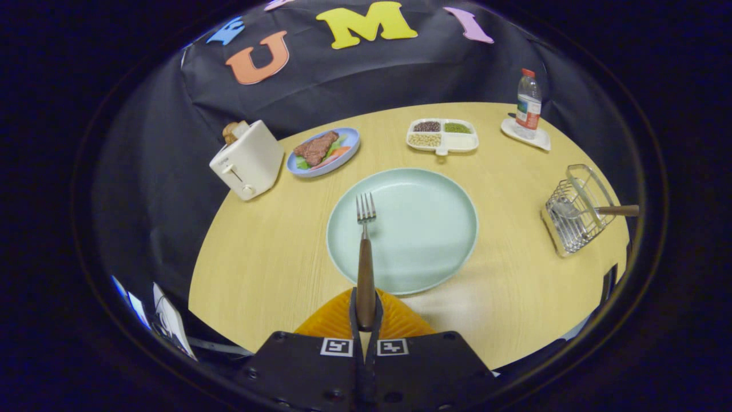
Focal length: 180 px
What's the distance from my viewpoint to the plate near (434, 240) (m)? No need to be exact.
0.22 m

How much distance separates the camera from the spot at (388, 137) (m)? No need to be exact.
0.44 m

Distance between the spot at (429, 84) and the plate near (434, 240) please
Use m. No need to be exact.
0.75 m

